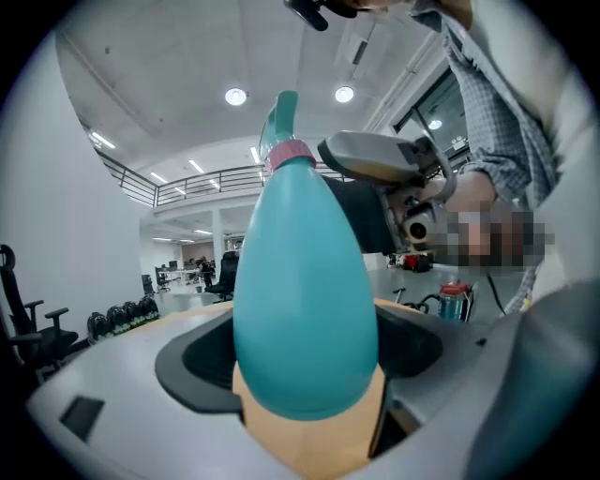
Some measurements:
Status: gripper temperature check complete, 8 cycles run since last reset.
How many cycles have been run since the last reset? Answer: 8 cycles
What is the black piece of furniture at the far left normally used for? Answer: Sitting on
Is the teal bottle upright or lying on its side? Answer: The teal bottle is upright.
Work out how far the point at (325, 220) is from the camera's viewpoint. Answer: 2.6 in
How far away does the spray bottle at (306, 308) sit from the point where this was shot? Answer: 2.1 in
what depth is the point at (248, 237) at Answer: 2.7 in
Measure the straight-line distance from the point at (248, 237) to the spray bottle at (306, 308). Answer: 1.7 in
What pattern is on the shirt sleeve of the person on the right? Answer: A checked pattern
